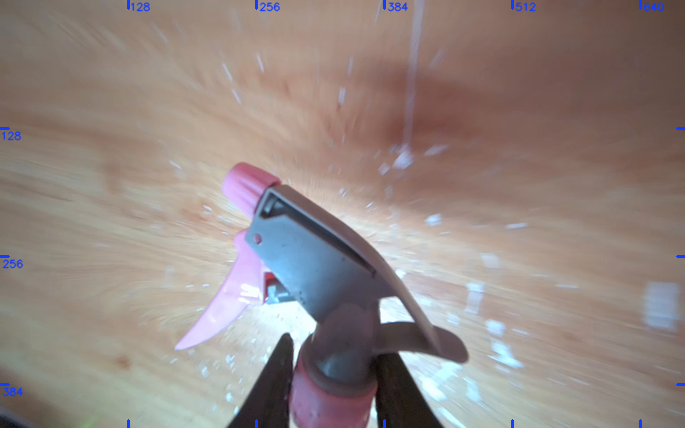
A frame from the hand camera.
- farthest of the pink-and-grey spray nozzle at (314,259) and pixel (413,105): pixel (413,105)
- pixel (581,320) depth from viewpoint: 16.2 centimeters
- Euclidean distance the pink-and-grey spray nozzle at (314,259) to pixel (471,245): 13.9 centimeters
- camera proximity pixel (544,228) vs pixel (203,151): pixel (544,228)
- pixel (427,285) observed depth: 17.9 centimeters
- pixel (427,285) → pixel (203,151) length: 20.6 centimeters
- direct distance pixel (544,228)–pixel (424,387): 14.0 centimeters
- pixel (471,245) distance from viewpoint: 17.0 centimeters
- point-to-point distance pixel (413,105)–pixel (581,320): 17.8 centimeters
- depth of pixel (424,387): 18.6 centimeters
